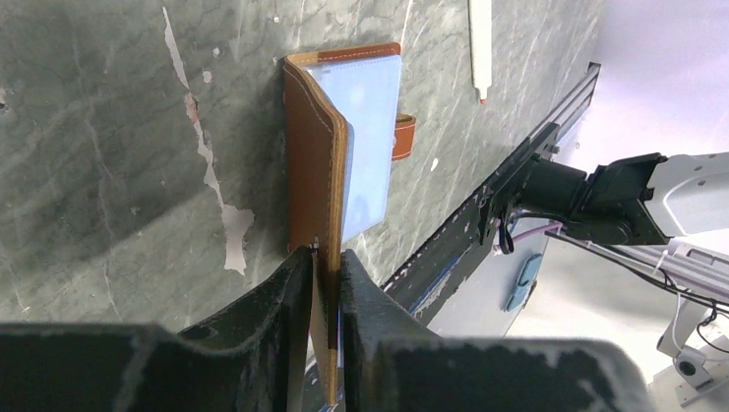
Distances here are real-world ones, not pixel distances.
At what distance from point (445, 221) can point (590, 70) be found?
0.422m

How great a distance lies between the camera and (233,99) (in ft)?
0.510

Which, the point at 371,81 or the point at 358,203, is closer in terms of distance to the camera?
the point at 371,81

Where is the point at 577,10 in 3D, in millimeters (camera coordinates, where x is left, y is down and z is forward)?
(-228, -211, 464)

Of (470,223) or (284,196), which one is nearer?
(284,196)

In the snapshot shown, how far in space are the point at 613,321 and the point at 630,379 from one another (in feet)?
3.502

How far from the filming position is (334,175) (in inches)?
4.69

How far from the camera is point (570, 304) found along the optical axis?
979 mm

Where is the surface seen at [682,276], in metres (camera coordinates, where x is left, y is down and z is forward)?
(-0.532, 0.119, 0.732)

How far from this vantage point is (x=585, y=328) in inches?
38.92

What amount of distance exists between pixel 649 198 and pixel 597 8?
0.272 m

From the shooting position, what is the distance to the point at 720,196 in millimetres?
353

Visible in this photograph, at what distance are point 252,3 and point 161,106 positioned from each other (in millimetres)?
49

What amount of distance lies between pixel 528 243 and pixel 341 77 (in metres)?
0.626

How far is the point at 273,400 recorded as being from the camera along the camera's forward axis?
70 millimetres

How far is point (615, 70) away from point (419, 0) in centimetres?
56.2

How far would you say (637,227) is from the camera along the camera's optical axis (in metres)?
0.419

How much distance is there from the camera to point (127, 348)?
0.033 m

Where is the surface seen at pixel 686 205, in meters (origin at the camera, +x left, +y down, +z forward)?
(-0.275, -0.001, 0.374)

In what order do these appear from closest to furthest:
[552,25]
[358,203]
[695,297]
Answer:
1. [358,203]
2. [552,25]
3. [695,297]

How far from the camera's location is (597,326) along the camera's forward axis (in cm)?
96.8

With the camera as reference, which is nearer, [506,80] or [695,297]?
[506,80]

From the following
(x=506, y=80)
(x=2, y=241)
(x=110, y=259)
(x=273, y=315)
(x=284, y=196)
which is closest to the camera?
(x=273, y=315)
